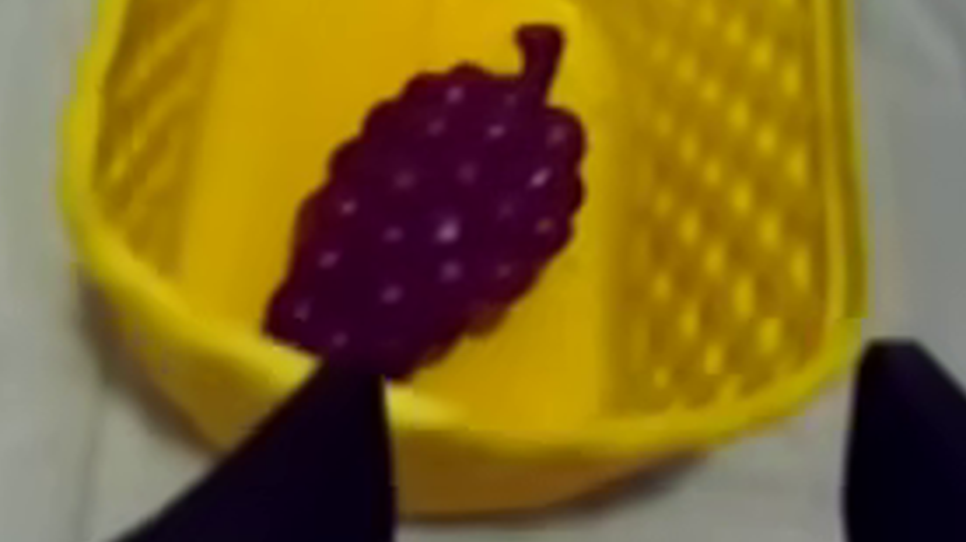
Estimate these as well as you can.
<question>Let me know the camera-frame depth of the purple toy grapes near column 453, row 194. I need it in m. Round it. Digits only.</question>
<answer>0.35</answer>
